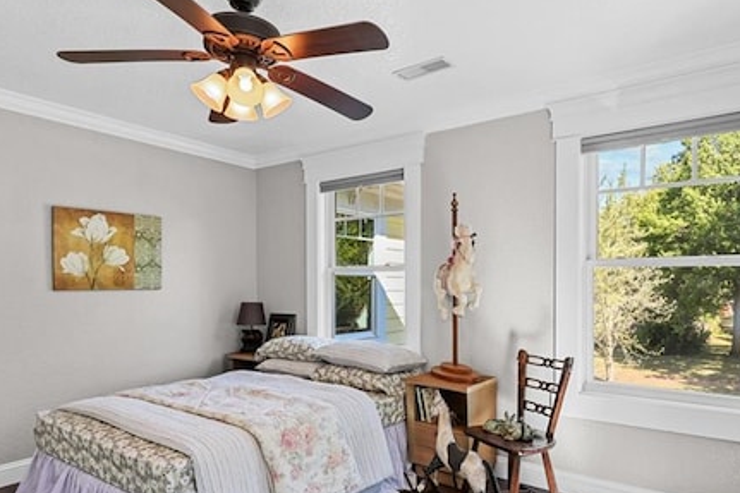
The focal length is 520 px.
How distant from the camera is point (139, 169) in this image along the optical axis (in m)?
4.20

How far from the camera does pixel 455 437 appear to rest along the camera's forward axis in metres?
3.00

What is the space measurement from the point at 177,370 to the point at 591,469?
10.7ft

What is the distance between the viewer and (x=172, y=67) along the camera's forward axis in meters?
3.10

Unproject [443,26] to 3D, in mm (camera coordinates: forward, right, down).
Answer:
(2514, 359, -1031)

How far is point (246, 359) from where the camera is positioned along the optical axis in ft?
14.2

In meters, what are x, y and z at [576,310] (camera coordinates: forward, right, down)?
(3.03, 1.26, 0.39)

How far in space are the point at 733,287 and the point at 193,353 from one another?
3.97 meters

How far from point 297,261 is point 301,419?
87.4 inches

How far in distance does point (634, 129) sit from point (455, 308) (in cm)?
149

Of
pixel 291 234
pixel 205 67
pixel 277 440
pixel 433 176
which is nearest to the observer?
pixel 277 440

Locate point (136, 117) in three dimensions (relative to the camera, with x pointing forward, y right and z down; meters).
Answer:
(3.94, -1.65, -0.90)

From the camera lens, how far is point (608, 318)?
3035 mm

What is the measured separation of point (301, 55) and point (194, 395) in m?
2.06

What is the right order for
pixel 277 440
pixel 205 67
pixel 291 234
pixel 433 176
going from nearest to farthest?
1. pixel 277 440
2. pixel 205 67
3. pixel 433 176
4. pixel 291 234

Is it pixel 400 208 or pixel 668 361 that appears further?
pixel 400 208

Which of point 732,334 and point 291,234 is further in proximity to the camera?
point 291,234

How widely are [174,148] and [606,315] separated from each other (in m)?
3.54

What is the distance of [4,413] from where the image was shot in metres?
3.43

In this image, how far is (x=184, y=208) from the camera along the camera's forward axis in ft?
14.7

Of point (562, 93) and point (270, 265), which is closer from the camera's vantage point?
point (562, 93)

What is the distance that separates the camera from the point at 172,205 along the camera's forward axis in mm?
4387

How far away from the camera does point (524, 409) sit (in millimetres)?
3039
